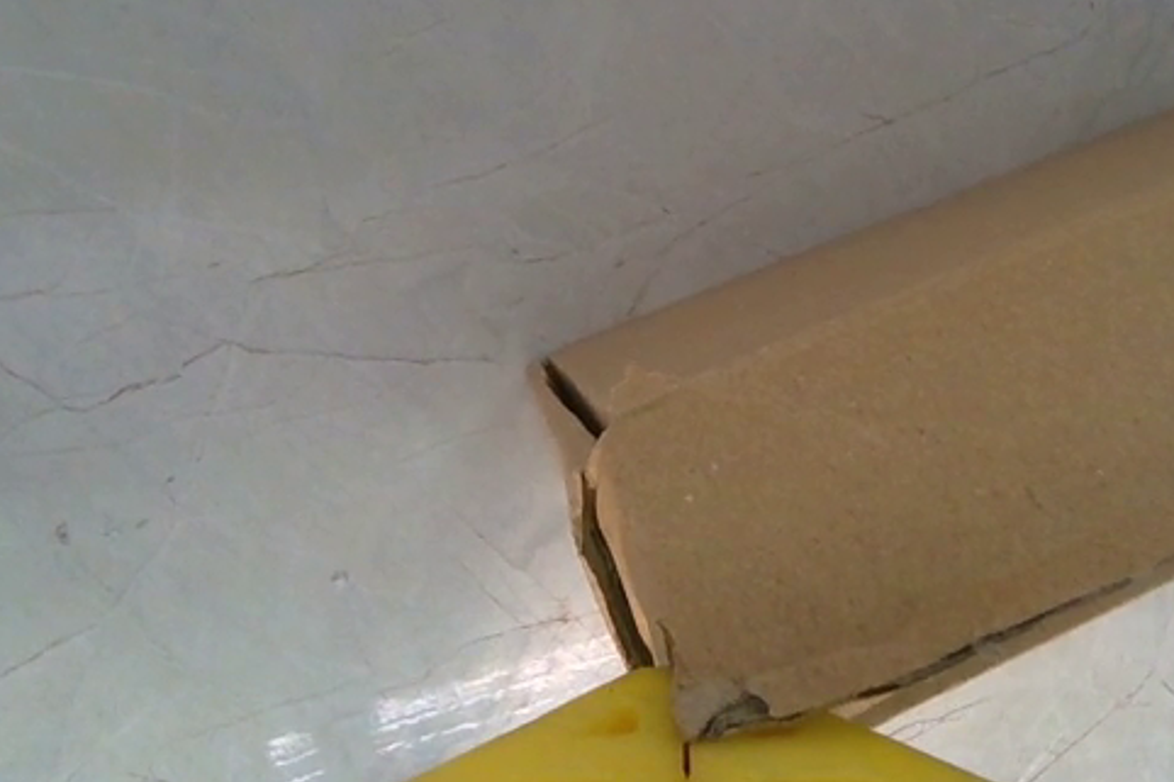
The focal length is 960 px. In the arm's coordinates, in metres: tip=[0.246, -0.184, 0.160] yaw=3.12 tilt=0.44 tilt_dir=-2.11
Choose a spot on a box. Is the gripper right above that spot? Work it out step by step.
Box: pixel (870, 466)
Going straight down, the gripper lands at: (547, 469)
Error right in the image ~ 0.018 m
Error up in the image ~ 0.024 m
Image right, in the arm's axes = (cos(yaw), sin(yaw)) = (cos(3.12), sin(3.12)) = (-1.000, 0.022)
Image up, in the arm's axes = (-sin(yaw), cos(yaw)) = (-0.022, -1.000)
Move = error right * image right + error up * image up = 0.018 * (-1.000, 0.022) + 0.024 * (-0.022, -1.000) = (-0.019, -0.024) m
Goal = tip + move = (0.246, -0.184) + (-0.019, -0.024) = (0.227, -0.208) m
Length of the move = sqrt((-0.019)**2 + (-0.024)**2) = 0.031 m
Lined up (within 0.02 m)? 0.031 >= 0.02, so no
